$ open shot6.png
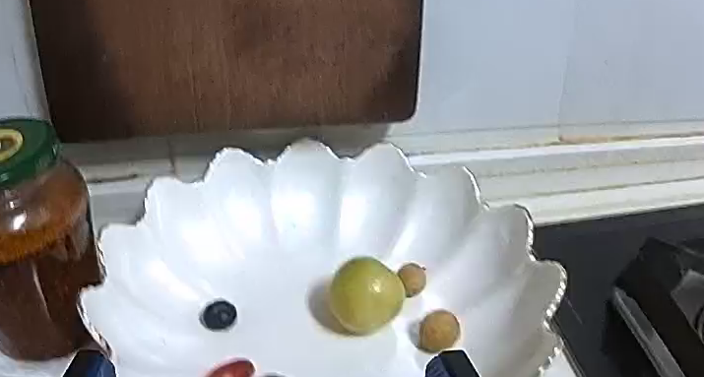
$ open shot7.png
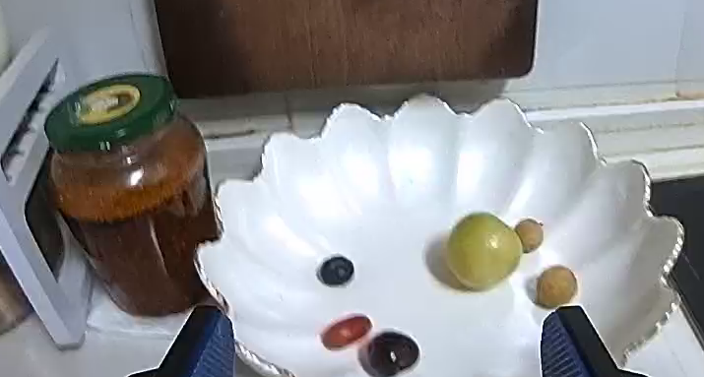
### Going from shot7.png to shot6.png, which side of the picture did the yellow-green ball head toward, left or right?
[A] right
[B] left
B

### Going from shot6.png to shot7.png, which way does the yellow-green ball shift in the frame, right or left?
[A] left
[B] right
B

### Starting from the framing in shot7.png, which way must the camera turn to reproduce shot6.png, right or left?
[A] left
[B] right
B

